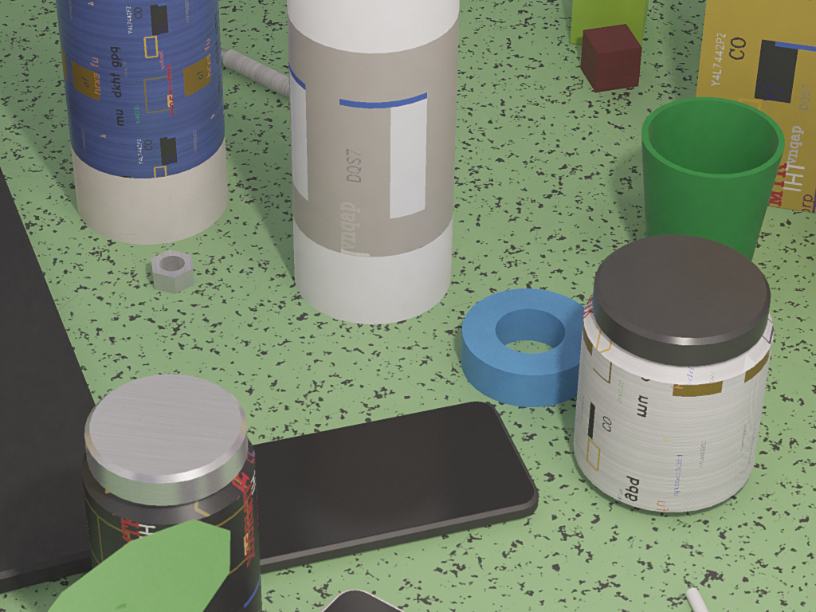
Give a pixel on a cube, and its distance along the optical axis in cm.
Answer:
[610, 57], 117.0 cm

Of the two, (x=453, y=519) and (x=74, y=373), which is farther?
(x=74, y=373)

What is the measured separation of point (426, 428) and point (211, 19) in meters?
0.222

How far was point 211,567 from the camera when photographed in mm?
552

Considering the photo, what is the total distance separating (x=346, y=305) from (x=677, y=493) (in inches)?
7.67

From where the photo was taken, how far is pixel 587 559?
90.7 cm

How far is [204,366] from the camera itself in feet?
3.281

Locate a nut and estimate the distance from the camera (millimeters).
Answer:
[172,271], 1039 millimeters

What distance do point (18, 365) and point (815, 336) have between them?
369mm

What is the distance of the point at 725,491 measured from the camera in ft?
3.028

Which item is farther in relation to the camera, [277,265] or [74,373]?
[277,265]

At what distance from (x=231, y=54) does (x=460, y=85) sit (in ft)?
0.415

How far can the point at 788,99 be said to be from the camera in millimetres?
1060

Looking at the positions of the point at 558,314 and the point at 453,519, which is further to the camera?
the point at 558,314

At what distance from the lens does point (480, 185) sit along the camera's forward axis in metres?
1.114

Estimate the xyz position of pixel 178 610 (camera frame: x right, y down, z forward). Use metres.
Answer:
(-0.057, 0.076, 0.541)

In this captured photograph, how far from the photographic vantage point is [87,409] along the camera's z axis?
3.145 feet

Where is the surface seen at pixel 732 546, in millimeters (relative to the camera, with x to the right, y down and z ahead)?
(136, 101, 914)

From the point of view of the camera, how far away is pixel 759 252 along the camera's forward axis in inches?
42.22
